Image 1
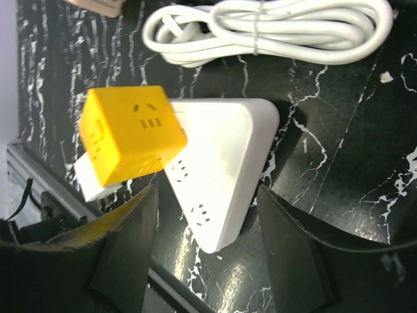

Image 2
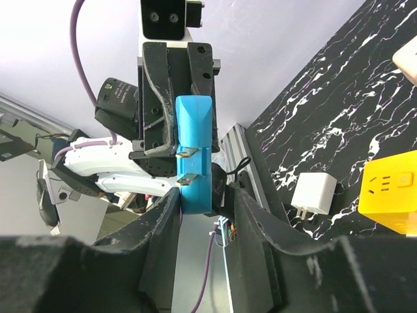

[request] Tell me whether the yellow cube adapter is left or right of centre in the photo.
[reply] right
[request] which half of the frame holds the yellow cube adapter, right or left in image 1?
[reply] left
